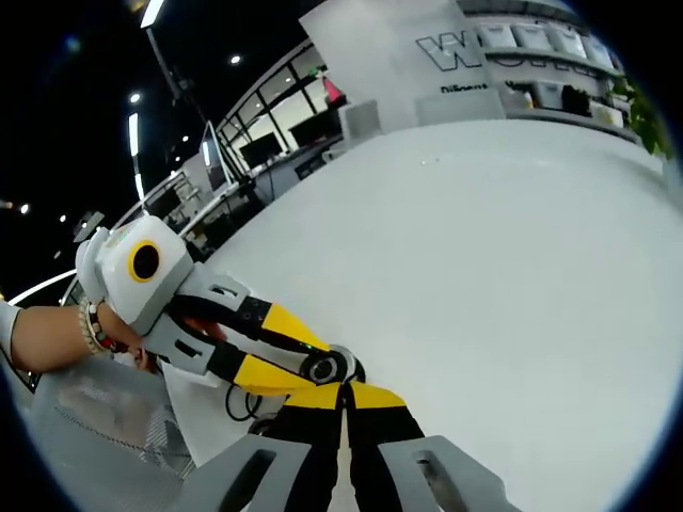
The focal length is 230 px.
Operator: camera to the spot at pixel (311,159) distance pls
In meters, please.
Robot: 2.012 meters.
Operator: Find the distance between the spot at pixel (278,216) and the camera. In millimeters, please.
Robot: 518 millimeters.
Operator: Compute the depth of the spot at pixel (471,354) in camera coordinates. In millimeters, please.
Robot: 119 millimeters.
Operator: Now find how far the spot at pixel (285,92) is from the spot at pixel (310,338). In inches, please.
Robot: 163.8 inches.
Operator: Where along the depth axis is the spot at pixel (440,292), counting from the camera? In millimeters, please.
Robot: 166 millimeters.
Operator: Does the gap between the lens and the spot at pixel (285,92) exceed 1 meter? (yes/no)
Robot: Yes.
